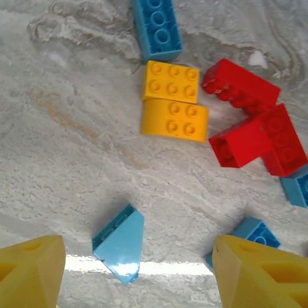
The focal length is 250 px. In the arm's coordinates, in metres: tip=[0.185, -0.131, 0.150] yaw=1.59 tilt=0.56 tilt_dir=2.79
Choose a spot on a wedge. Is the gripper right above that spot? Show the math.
Wedge: at (119, 244)
Where the gripper would land: (105, 203)
Gap right in the picture ≈ 0.008 m
Gap up in the picture ≈ -0.027 m
Picture right, in the arm's axes = (cos(yaw), sin(yaw)) = (cos(1.59), sin(1.59)) = (-0.019, 1.000)
Picture up, in the arm's axes = (-sin(yaw), cos(yaw)) = (-1.000, -0.019)
Move = gap right × picture right + gap up × picture up = 0.008 × (-0.019, 1.000) + (-0.027) × (-1.000, -0.019) = (0.027, 0.009) m
Goal = tip + move = (0.185, -0.131) + (0.027, 0.009) = (0.212, -0.122) m
Distance to move = √(0.027² + 0.009²) = 0.028 m
Lined up (within 0.02 m)? 0.028 ≥ 0.02, so no
